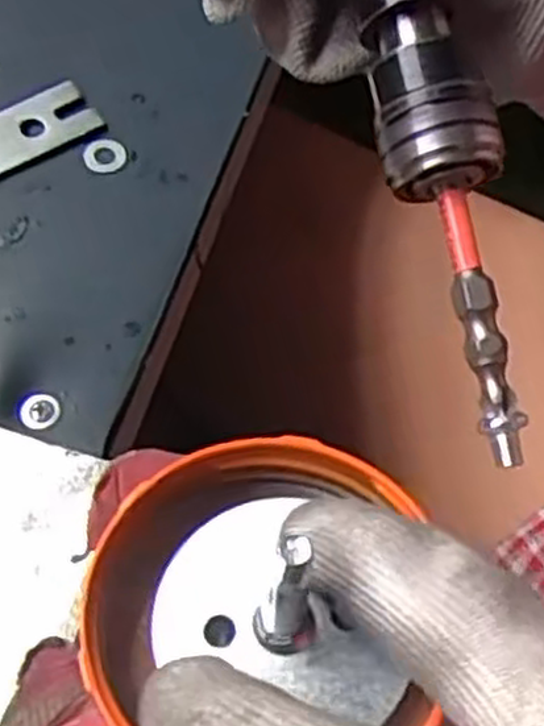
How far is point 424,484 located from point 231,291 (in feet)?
0.361

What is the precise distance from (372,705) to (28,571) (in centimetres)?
8.5

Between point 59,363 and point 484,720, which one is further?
point 59,363

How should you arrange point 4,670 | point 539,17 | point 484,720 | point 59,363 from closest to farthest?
point 484,720 → point 539,17 → point 4,670 → point 59,363

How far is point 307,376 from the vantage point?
1.265ft

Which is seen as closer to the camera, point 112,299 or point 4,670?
point 4,670

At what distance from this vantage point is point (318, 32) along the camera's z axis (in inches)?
7.27

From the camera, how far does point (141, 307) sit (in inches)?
9.85

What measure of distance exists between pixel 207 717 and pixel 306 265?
0.246 meters

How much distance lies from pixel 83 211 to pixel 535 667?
0.182 meters

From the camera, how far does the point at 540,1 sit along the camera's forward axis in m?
0.171

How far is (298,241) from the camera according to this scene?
1.183 feet

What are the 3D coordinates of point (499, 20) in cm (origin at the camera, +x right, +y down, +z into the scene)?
(4.0, -6.0, 17.4)

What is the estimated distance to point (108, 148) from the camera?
0.276 meters

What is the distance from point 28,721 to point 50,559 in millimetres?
44

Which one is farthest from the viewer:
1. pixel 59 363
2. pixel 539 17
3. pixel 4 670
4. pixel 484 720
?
pixel 59 363

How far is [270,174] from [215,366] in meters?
0.082

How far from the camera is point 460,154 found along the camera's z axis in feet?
0.498

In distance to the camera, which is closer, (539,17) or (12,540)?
(539,17)

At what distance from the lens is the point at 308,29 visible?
184 millimetres

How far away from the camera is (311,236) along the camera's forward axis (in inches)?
14.17

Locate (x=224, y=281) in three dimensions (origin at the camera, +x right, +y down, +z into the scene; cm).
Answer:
(-1.8, -3.1, 36.8)

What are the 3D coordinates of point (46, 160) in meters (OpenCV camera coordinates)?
(-0.064, -0.057, 0.272)
